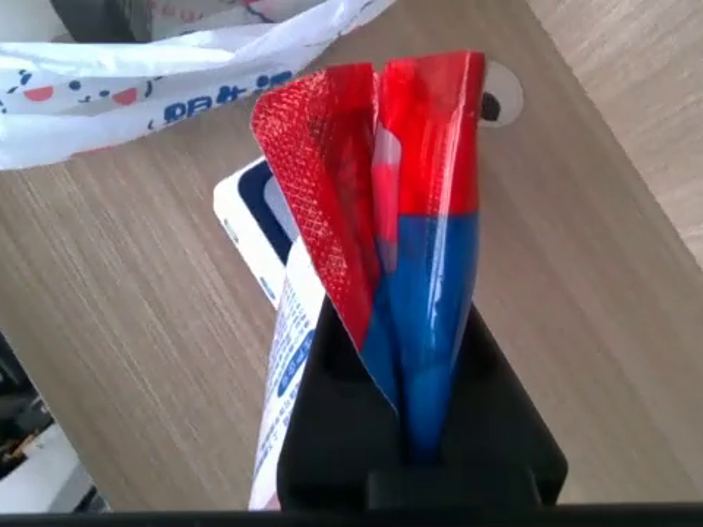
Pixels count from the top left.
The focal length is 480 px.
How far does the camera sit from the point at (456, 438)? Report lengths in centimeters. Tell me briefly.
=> The point at (456, 438) has a depth from the camera of 6.7cm.
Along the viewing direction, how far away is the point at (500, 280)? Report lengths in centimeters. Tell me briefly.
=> The point at (500, 280) is at a depth of 37.2cm.
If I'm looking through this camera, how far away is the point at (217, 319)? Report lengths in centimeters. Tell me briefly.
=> In camera coordinates, the point at (217, 319) has a depth of 32.6cm.
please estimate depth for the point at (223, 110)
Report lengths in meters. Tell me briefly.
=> In camera coordinates, the point at (223, 110) has a depth of 0.346m.
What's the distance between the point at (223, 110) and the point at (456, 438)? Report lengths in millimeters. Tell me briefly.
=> The actual distance between the point at (223, 110) and the point at (456, 438) is close to 329mm.
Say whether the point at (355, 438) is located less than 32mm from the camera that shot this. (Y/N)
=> N
